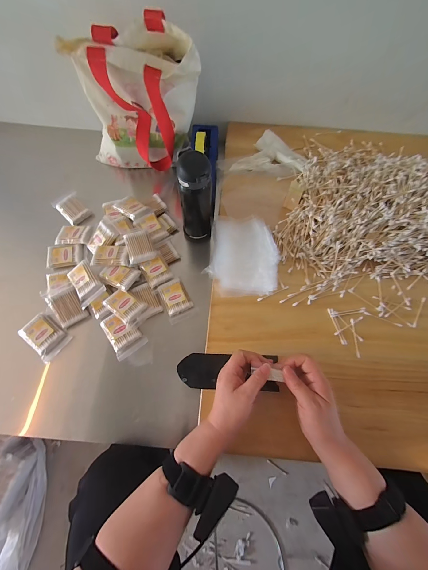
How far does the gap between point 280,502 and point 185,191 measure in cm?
95.9

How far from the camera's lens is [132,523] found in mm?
283

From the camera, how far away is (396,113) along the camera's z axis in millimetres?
656

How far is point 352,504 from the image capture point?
0.298 meters

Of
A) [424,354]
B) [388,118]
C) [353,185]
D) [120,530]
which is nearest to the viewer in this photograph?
[120,530]

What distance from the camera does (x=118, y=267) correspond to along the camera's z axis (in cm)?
51.6

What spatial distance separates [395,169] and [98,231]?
25.62 inches

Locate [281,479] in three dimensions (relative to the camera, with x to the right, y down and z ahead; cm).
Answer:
(21.8, 63.3, 77.1)

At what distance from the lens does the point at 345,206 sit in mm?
489

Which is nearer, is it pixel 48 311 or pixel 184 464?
pixel 184 464

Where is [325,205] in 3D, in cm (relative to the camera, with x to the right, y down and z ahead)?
(23.3, -16.7, 49.7)

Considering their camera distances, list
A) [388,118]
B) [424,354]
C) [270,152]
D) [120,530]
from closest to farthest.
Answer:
[120,530] → [424,354] → [270,152] → [388,118]

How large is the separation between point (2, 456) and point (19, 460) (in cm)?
4.8

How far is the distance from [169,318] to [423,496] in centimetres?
51.6

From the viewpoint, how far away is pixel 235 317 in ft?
1.517

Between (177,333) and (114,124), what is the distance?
0.503 m

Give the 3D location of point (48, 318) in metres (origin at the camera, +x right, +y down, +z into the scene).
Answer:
(-0.345, 0.071, 0.494)

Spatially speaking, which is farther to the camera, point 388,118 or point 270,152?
point 388,118

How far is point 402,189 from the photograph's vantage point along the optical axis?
46.3cm

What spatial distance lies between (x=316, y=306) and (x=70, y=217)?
0.605 meters

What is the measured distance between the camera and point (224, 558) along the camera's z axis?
0.700m

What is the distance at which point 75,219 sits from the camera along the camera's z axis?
0.584 meters

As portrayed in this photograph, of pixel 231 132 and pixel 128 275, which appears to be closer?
pixel 128 275
